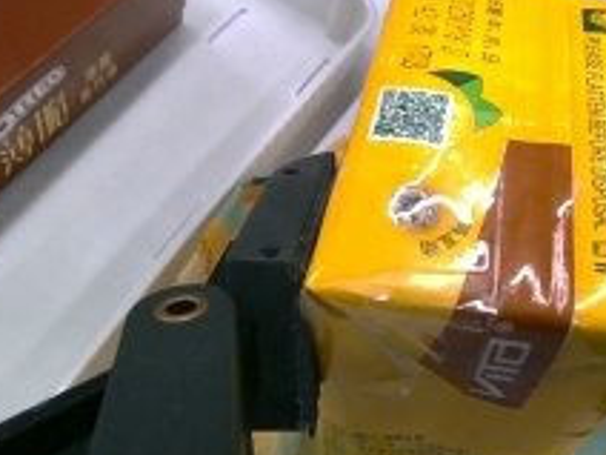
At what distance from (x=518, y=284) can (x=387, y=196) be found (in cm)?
1.9

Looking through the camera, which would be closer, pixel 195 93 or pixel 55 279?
pixel 55 279

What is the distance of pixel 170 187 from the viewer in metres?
0.29

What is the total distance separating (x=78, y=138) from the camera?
0.30 meters

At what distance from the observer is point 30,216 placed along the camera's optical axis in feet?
0.91

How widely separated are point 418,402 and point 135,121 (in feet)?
0.82

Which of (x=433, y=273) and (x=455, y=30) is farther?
(x=455, y=30)

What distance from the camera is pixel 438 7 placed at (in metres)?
0.10

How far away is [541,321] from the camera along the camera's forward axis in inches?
2.62

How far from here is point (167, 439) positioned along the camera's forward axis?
57mm

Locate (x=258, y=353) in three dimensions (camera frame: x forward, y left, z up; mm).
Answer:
(81, 5, -16)

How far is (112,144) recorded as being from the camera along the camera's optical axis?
0.979 ft

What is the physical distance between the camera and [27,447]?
0.237ft

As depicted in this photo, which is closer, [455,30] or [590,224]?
[590,224]

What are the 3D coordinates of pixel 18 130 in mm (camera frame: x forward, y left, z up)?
(259, 109, 38)

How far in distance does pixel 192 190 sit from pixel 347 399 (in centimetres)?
21.6

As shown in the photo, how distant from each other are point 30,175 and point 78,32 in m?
0.07

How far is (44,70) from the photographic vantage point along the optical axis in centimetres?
25.2

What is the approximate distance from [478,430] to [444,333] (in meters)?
0.03

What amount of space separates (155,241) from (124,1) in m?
0.10

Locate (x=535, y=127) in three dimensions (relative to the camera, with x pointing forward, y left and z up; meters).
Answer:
(0.082, -0.032, 0.014)

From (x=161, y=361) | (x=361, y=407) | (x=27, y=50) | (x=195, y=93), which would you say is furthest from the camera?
(x=195, y=93)

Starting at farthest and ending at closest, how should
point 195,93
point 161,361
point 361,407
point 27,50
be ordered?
point 195,93 → point 27,50 → point 361,407 → point 161,361
